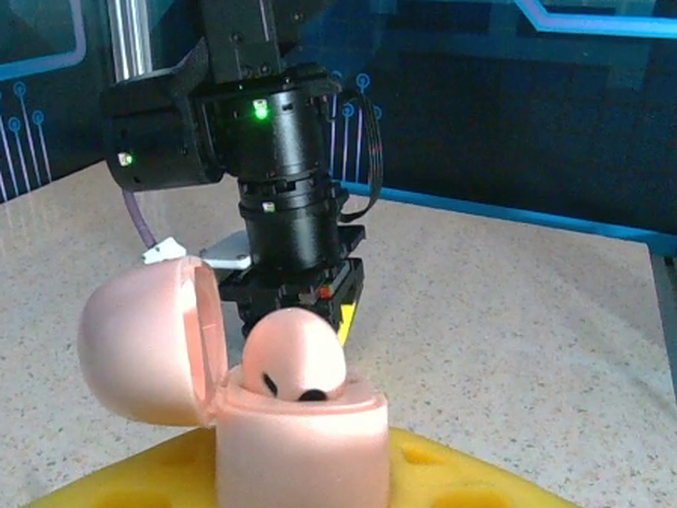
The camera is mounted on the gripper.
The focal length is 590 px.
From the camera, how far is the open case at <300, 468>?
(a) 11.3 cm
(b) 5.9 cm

b

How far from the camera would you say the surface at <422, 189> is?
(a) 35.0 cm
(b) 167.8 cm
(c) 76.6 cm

c

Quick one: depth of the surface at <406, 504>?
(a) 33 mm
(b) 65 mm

b

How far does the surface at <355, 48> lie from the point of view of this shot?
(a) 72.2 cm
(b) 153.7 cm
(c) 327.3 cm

a

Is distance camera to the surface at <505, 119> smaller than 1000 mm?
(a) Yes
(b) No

a

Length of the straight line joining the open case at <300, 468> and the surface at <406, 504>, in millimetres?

14 mm

